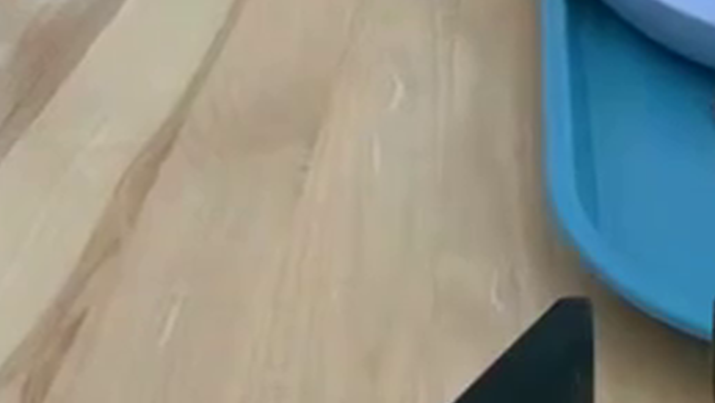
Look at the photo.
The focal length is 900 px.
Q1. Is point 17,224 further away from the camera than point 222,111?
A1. Nope

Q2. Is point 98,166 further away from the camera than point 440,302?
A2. Yep

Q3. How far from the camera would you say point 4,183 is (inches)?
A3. 11.7 inches

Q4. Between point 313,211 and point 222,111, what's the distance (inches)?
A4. 2.5 inches

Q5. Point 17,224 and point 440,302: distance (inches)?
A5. 4.8 inches

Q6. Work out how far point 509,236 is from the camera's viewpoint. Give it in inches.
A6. 11.3 inches

